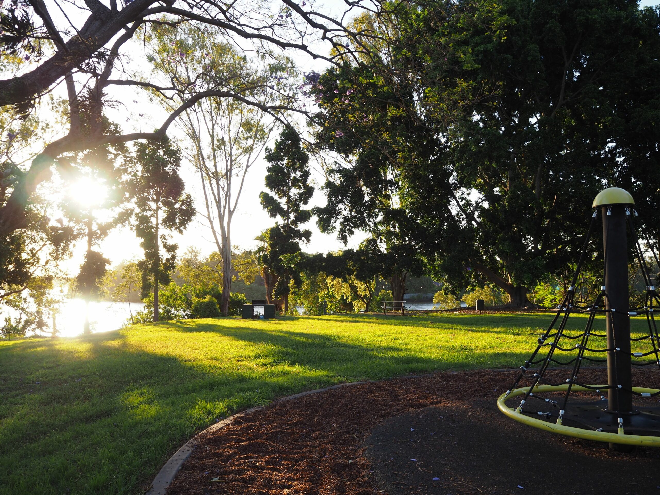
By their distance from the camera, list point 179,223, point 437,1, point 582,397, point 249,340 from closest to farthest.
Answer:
point 582,397 → point 437,1 → point 249,340 → point 179,223

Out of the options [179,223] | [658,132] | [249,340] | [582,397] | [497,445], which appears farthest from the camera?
[179,223]

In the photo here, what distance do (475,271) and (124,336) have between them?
1602 centimetres

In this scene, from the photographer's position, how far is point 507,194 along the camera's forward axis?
18297 mm

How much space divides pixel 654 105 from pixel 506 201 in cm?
598

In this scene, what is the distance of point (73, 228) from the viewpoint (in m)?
19.8

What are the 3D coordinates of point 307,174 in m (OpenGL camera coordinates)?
(-1.39, 4.63, -26.83)

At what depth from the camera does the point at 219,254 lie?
33.9 meters

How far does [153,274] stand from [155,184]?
4.91 meters

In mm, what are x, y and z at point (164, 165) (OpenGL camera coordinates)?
(-9039, 4474, -23234)

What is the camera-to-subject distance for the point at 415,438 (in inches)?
145

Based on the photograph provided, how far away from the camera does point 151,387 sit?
6070 millimetres

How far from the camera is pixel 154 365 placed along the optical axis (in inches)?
303

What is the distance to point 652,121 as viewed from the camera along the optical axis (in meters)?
15.0

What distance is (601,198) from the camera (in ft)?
12.0

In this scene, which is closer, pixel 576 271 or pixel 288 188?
pixel 576 271

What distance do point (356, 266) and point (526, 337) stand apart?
45.6ft

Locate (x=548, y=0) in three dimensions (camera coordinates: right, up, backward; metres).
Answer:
(8.20, 9.26, -15.95)

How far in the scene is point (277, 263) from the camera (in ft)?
87.4

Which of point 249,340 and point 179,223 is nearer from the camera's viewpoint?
point 249,340

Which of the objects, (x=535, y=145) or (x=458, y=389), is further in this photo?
(x=535, y=145)

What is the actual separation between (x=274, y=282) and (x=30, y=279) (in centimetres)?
1376

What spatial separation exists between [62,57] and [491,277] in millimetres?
20153
